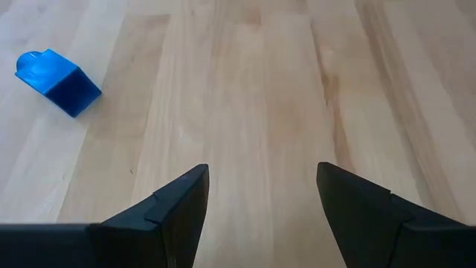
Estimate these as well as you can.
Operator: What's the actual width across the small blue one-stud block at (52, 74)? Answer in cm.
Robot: About 3.0 centimetres
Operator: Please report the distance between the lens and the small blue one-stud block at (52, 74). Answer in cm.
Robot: About 17.6 centimetres
